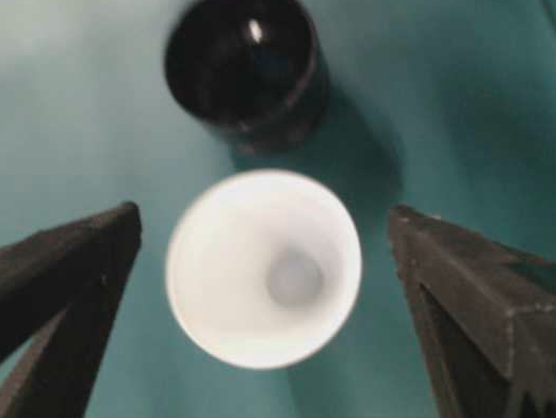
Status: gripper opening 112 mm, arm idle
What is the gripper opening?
112 mm

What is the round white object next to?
It is next to a black cup-like container.

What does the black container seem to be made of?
It seems to be made of shiny plastic or a similar glossy material.

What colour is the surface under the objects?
Teal, or blue-green

Give me the direct distance from the cup at (265, 268) to the spot at (241, 63).
Straight line: 109 mm.

